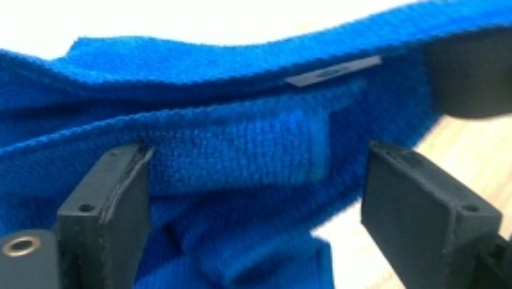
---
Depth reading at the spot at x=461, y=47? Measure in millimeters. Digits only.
95
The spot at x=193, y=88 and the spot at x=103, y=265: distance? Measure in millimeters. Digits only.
42
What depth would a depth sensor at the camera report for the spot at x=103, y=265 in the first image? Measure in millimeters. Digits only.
64
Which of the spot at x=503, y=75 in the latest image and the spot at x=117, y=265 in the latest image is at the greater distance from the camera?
spot at x=503, y=75 in the latest image
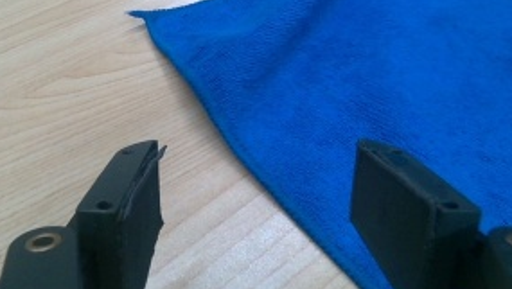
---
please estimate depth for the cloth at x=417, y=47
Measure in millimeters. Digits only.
222
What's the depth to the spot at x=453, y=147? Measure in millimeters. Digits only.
188
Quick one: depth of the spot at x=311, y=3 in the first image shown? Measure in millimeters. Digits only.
292
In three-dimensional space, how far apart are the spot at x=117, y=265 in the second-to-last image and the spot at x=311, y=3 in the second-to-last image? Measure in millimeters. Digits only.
265
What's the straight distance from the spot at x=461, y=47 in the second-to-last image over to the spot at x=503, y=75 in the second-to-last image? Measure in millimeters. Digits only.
11
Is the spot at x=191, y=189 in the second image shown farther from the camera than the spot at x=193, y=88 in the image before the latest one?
yes
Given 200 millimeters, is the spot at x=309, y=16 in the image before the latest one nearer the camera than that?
no
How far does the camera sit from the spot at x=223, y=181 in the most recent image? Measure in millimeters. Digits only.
170
